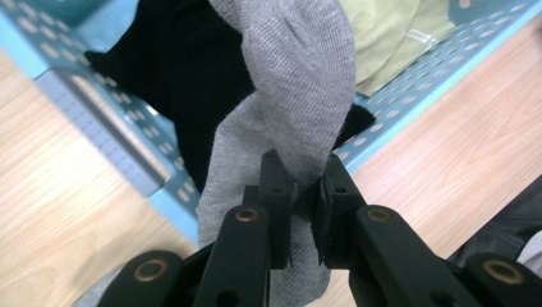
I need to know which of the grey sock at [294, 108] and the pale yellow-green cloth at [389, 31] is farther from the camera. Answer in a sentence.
My answer is the pale yellow-green cloth.
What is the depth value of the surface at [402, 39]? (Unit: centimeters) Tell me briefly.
Approximately 23.0 centimeters.
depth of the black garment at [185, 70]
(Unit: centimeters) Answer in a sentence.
I'd say 20.8 centimeters.
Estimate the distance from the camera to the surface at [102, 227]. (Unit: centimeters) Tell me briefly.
22.7 centimeters or so.
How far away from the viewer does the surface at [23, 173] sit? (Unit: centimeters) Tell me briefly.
21.1 centimeters.
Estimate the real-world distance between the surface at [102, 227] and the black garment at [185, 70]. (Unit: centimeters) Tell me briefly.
~14.4 centimeters
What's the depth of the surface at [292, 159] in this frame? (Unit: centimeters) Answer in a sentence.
Its depth is about 9.3 centimeters.
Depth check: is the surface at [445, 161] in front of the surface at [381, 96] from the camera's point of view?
No.
